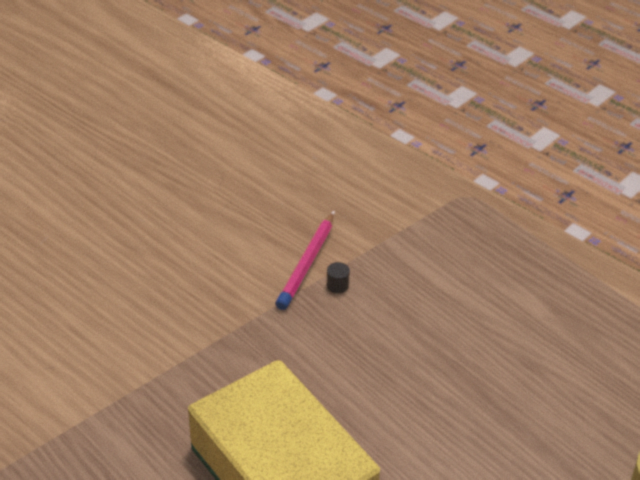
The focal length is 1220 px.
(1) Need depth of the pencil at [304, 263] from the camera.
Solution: The camera is 82.4cm from the pencil at [304, 263].
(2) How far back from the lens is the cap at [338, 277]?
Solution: It's about 80.5cm away.
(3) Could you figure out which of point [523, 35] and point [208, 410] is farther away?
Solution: That would be point [523, 35].
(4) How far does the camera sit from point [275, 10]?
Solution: Roughly 252.9cm from the viewpoint.
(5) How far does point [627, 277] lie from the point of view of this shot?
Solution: Maybe 83.4cm.
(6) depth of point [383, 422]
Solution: Maybe 73.4cm.
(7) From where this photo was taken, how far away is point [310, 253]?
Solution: About 83.1cm from the camera.
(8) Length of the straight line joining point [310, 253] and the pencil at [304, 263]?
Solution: approx 1.1cm
